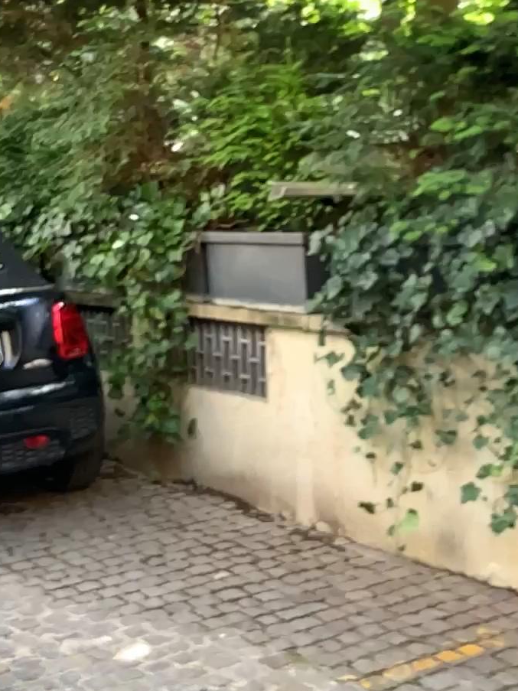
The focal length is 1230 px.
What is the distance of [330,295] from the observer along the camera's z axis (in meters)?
4.67

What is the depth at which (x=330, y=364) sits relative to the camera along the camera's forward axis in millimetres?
4728

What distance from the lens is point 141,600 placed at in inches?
172

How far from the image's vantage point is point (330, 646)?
12.7ft

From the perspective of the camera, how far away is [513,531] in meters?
4.36

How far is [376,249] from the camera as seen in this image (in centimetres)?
453

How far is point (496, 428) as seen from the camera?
425 cm
